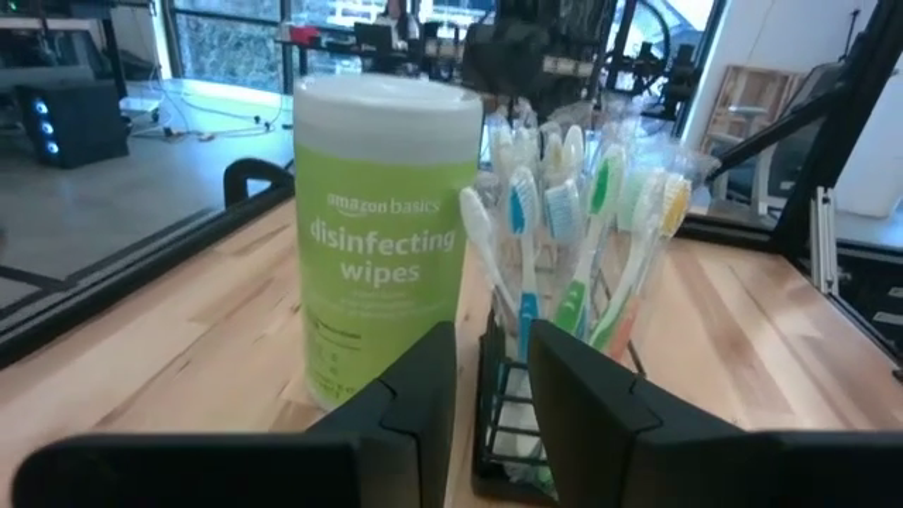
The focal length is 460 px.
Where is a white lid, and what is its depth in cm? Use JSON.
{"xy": [377, 117], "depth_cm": 21.7}
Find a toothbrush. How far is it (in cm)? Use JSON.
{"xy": [525, 198], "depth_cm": 22.0}
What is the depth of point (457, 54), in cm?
43.1
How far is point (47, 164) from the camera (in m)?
2.988
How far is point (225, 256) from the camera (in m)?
0.493
